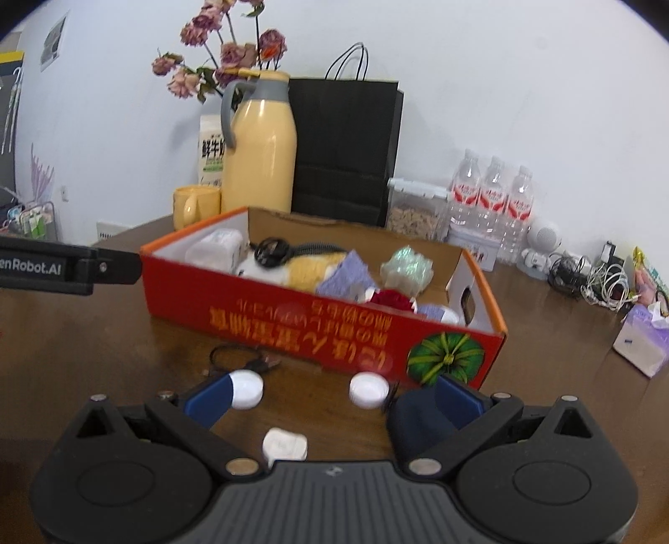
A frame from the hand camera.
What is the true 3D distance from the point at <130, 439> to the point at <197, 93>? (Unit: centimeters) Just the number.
73.0

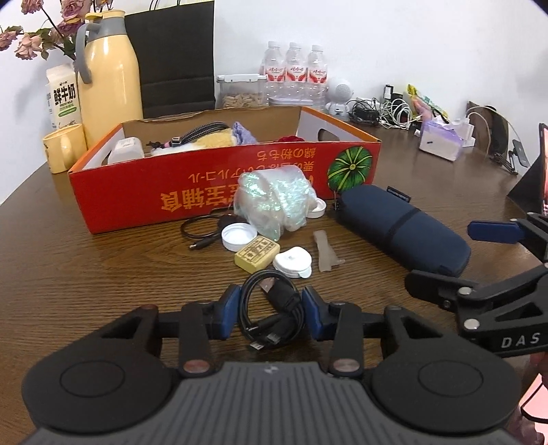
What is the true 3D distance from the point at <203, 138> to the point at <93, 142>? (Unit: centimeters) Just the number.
32.1

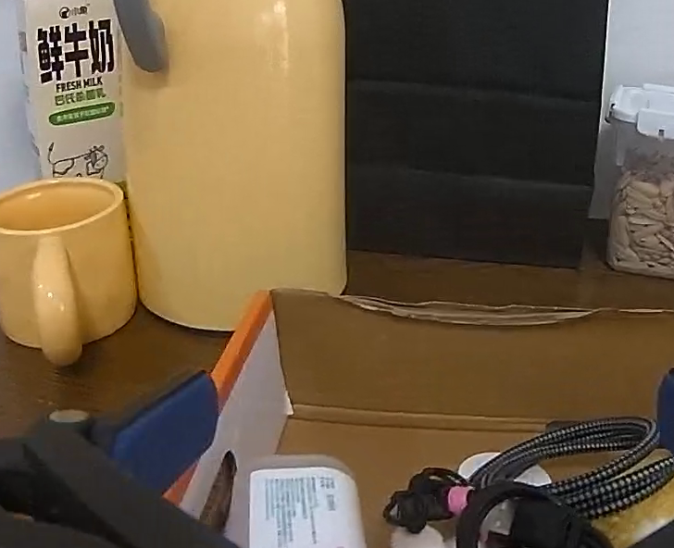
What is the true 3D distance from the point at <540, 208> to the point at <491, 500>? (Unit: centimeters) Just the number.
31.9

